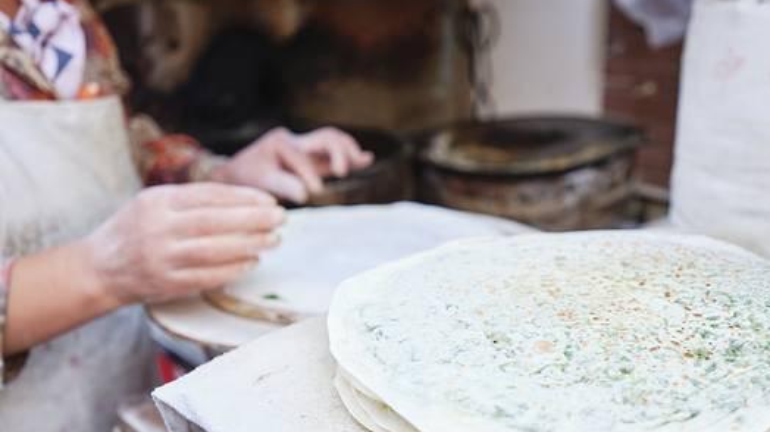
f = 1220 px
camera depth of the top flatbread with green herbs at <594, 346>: 76.3 cm
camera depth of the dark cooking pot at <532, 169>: 152.9 cm
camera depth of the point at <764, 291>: 81.9 cm
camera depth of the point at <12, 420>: 101.3 cm
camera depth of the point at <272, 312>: 96.3 cm
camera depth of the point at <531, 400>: 72.3 cm
